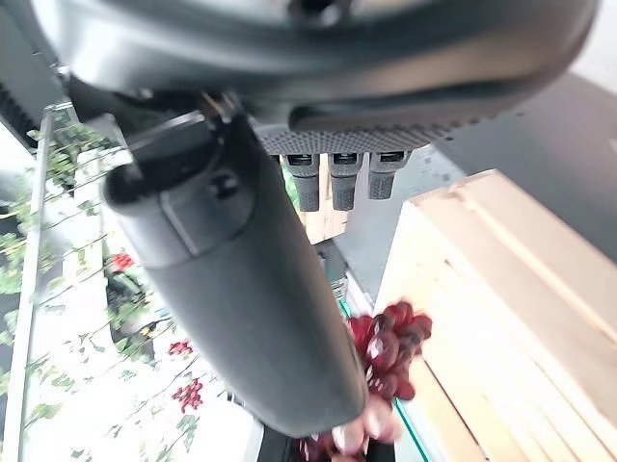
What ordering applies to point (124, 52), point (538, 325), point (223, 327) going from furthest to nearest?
point (538, 325), point (223, 327), point (124, 52)

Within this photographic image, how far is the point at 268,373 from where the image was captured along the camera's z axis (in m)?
0.074

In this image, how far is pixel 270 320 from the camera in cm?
6.7

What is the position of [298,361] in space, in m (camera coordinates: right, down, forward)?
(-0.002, 0.032, 0.075)

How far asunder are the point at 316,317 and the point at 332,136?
49 mm

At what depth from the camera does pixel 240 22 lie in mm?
40

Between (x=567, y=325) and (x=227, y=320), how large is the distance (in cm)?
34.4

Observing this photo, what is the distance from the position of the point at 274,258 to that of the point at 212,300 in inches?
0.62

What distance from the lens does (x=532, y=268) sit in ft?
1.029

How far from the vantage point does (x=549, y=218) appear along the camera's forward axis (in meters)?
0.347

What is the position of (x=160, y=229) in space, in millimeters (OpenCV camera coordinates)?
(-27, -2, 54)

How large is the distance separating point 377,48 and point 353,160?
9.1 cm

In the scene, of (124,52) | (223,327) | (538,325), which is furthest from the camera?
(538,325)

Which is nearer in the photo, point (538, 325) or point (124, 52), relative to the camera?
point (124, 52)

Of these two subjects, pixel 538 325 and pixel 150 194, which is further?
pixel 538 325

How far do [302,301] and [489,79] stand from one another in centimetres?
6.0

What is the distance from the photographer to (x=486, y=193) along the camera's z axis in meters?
0.385

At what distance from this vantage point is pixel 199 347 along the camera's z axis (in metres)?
0.074

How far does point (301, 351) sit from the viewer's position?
0.244ft

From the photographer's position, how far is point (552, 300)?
0.950ft

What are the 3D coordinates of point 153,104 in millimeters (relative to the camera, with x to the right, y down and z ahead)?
(-26, -23, 51)

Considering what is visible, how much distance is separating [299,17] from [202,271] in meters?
0.046

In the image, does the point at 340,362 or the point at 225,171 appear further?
the point at 340,362
